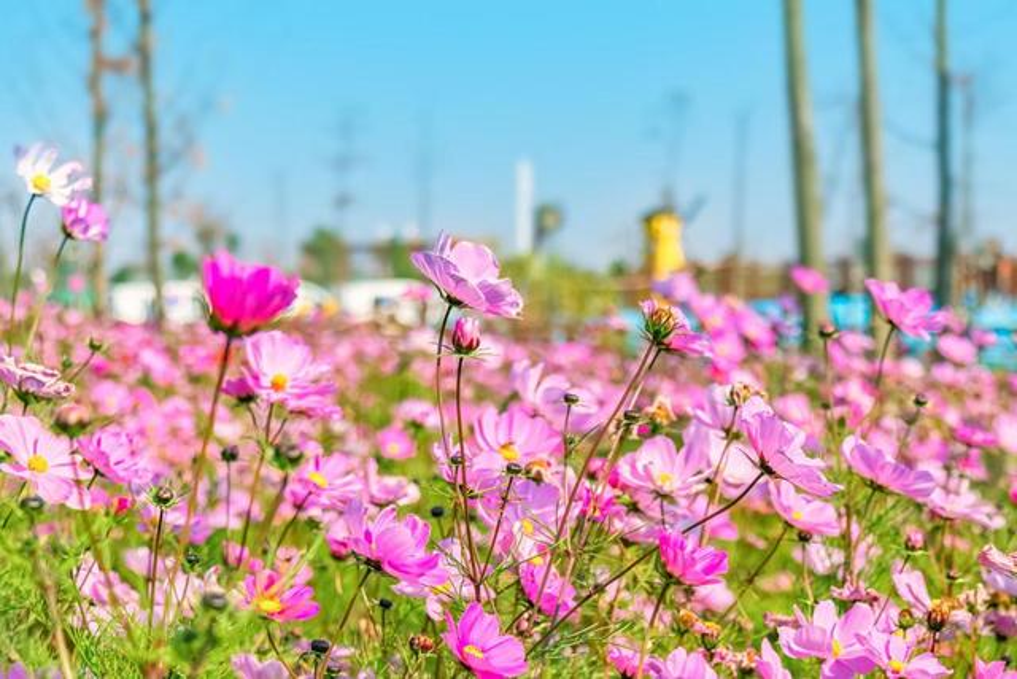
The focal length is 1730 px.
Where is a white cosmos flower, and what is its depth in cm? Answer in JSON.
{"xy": [51, 175], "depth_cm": 138.6}
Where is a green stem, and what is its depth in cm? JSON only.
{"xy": [18, 271], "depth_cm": 132.4}
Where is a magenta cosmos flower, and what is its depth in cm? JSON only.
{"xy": [469, 277], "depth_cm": 110.3}
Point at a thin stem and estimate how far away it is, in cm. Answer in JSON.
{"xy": [466, 487], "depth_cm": 110.7}
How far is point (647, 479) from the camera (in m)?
1.242
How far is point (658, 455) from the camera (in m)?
1.264
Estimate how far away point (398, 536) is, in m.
1.075
